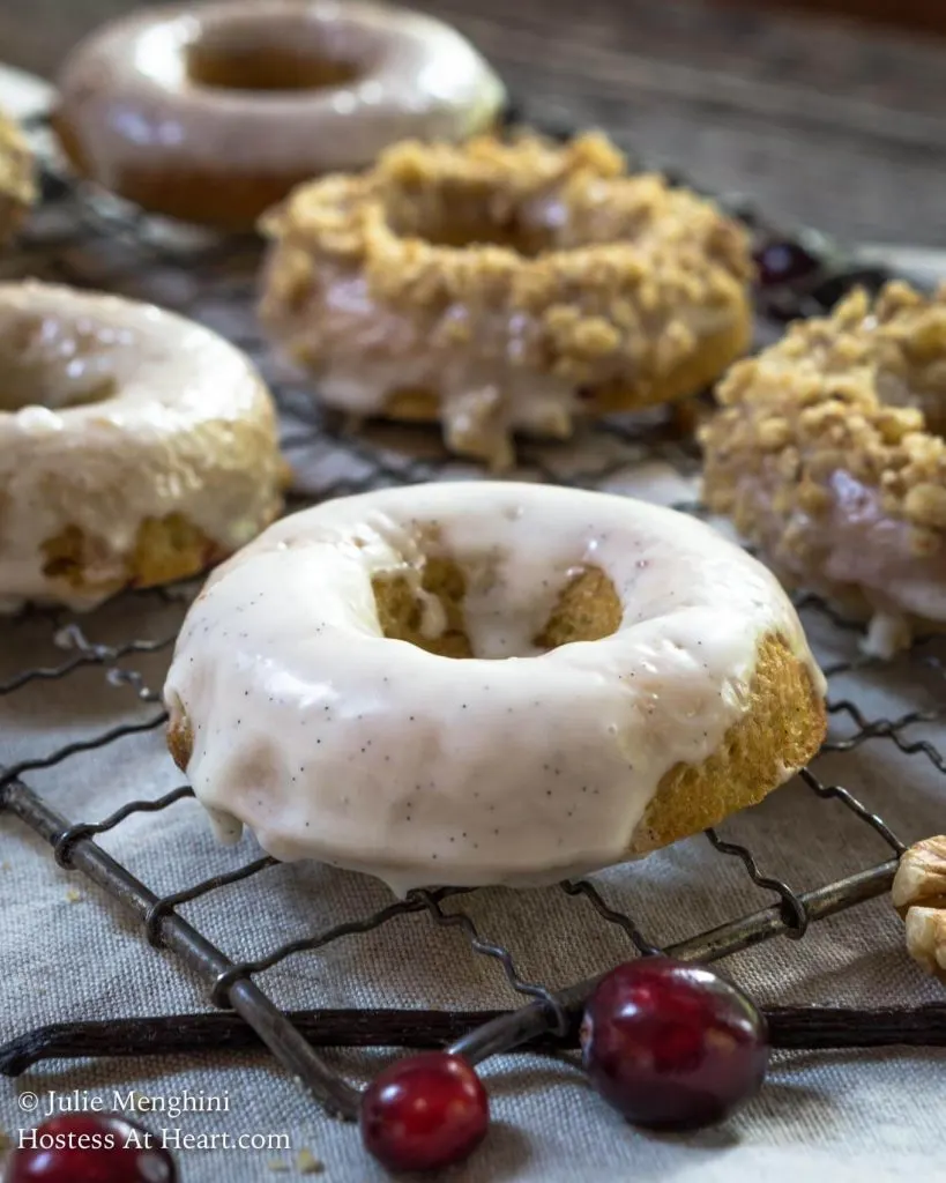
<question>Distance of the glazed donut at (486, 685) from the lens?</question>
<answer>26.6 cm.</answer>
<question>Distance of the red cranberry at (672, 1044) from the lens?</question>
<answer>24.4 cm.</answer>
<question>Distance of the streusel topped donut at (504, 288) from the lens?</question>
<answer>38.3 cm.</answer>
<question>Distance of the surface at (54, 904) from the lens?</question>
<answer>28.4 cm.</answer>
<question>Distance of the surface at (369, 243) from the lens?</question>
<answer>39.6 cm.</answer>
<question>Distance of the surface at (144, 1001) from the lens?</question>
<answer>26.8 cm.</answer>
